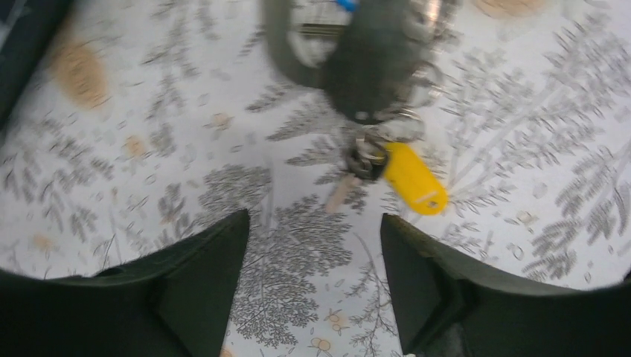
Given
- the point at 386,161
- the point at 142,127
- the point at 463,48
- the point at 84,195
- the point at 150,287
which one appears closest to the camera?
the point at 150,287

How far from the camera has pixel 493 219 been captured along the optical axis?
0.177 meters

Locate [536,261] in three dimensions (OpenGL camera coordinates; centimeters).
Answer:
(12.6, -4.6, -18.2)

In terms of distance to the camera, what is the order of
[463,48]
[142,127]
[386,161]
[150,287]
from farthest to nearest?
1. [142,127]
2. [386,161]
3. [463,48]
4. [150,287]

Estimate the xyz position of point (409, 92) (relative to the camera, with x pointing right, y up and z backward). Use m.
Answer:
(0.046, 0.045, -0.160)

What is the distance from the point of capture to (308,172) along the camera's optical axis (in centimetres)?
18.9

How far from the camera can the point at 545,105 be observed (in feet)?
0.492

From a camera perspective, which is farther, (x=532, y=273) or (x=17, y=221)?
(x=17, y=221)

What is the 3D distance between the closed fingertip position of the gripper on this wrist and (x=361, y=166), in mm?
48

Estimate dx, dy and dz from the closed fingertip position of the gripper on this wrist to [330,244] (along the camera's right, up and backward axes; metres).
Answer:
(0.010, -0.021, -0.056)

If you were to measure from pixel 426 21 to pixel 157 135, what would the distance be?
166 mm

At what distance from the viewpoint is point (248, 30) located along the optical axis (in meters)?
0.164

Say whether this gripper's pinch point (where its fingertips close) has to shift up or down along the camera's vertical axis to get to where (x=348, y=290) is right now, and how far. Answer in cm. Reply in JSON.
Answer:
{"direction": "down", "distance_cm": 5.5}

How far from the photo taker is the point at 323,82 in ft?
0.541

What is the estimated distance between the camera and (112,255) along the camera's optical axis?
0.251m

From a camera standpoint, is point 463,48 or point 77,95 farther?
point 77,95

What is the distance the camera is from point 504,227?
0.583ft

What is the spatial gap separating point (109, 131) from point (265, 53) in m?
0.119

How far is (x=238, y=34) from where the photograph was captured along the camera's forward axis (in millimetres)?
166

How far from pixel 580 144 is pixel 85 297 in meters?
0.197

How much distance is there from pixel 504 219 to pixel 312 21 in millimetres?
147

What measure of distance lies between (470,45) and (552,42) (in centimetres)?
3.4

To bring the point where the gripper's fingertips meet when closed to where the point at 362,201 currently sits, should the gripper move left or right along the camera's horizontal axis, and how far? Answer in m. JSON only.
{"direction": "right", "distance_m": 0.029}

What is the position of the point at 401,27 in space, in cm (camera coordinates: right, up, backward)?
(4.0, 7.3, -14.9)

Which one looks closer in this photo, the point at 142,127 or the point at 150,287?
the point at 150,287

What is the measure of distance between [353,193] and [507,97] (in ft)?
0.302

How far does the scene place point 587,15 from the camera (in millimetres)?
134
